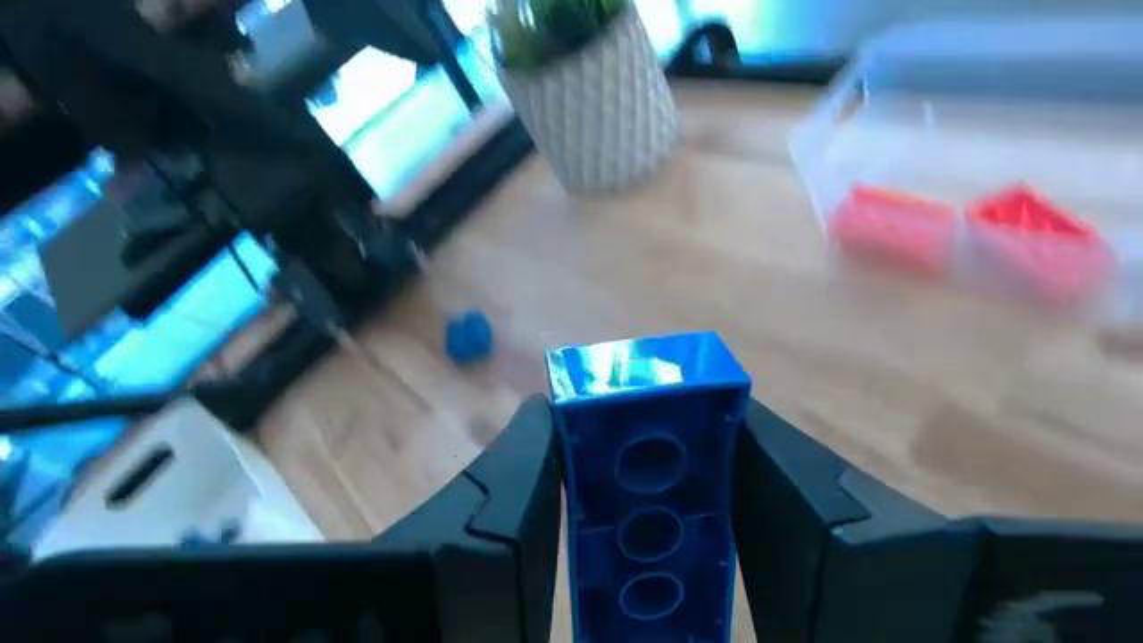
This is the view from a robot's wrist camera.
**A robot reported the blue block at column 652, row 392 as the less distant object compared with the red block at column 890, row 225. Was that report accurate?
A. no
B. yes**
B.

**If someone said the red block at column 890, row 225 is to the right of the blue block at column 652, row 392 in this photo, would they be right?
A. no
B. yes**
B.

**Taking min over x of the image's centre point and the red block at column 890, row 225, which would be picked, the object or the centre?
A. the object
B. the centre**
B.

